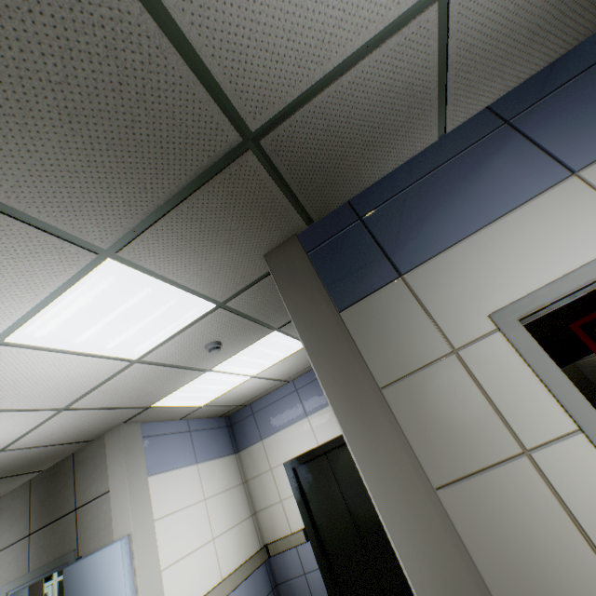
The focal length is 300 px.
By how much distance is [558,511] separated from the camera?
1.21m

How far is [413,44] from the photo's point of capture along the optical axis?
1.37 meters

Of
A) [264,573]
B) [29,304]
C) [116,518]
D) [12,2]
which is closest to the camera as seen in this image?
[12,2]

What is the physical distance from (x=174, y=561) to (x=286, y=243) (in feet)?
13.3

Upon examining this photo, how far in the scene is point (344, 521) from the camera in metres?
4.63

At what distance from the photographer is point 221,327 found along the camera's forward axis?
2.83 meters

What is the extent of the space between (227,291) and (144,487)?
3050mm

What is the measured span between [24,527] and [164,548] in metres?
2.20

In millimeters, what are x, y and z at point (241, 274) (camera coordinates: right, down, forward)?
(-431, -182, 2279)

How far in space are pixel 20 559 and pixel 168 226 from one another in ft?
17.4

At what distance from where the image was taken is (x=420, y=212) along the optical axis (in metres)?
1.83

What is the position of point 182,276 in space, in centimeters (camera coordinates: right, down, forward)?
(-79, -15, 203)

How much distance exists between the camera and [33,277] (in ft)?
5.20

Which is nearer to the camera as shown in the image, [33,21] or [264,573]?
[33,21]

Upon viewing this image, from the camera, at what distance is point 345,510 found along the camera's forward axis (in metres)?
4.68

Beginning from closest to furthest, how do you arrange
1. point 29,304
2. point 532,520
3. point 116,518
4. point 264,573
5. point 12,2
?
point 12,2, point 532,520, point 29,304, point 116,518, point 264,573

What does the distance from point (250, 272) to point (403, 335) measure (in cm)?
122

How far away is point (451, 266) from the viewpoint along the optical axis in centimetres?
166

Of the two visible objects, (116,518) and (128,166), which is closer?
(128,166)

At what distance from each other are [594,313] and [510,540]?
12.3 feet

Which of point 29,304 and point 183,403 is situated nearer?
point 29,304

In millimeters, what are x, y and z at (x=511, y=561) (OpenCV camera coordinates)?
(873, 1075, 1218)

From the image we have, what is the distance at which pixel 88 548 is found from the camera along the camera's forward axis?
3.52 metres
